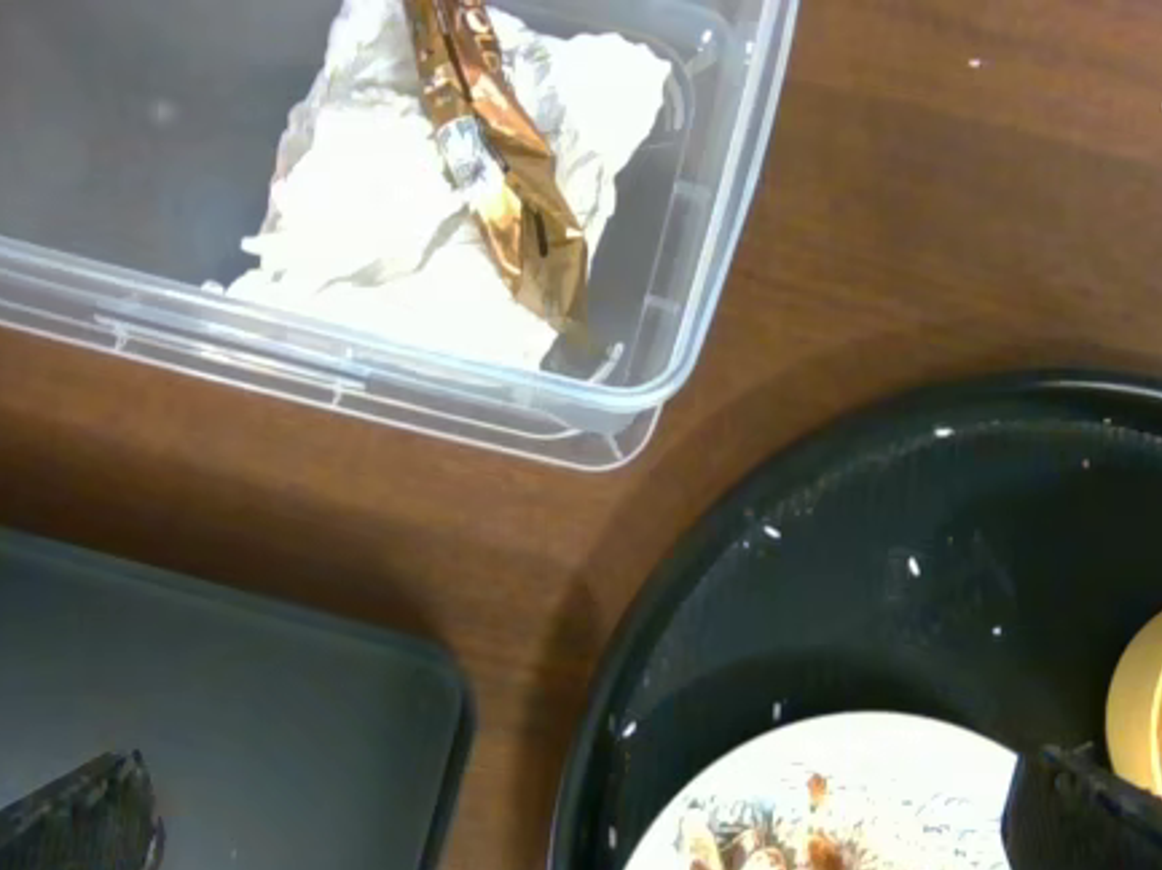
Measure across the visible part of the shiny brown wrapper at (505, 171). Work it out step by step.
Physical size: about 3.1 cm
Endpoints: (468, 189), (551, 150)
Size in pixels = sqrt((551 - 468)^2 + (189 - 150)^2) = 92 px
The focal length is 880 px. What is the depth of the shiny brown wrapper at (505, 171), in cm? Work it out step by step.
Depth = focal length * physical size / size in pixels = 880 * 3.1 / 92 = 29.7 cm
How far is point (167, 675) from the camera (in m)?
0.31
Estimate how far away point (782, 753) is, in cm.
30.0
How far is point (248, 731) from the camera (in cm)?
30.7
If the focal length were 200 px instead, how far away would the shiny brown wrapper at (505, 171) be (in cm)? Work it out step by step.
Depth = focal length * physical size / size in pixels = 200 * 3.1 / 92 = 6.7 cm
